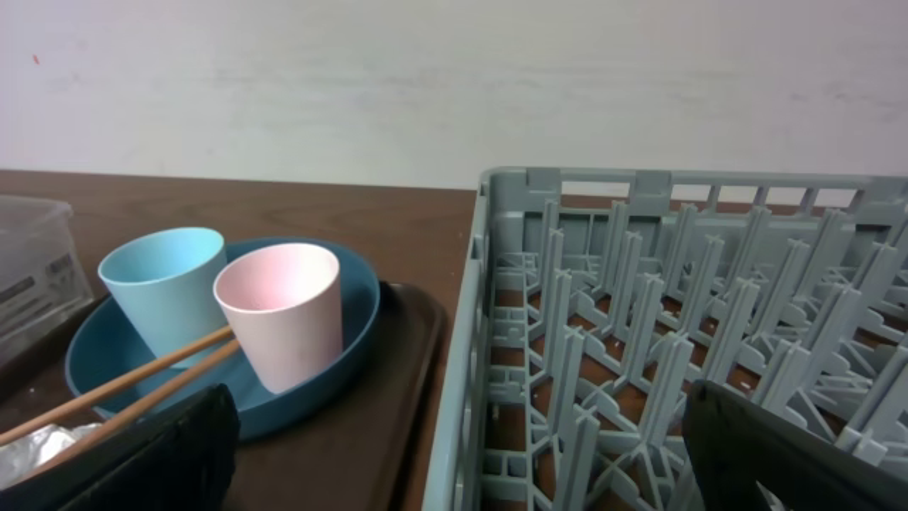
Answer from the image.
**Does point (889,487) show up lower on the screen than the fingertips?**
yes

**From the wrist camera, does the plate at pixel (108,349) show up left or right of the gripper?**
left

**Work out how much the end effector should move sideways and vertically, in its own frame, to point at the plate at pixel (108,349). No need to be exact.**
0.23 m to the left, 0.12 m down

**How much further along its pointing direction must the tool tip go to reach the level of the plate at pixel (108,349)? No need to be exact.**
0.18 m

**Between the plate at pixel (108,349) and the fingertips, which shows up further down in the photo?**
the fingertips

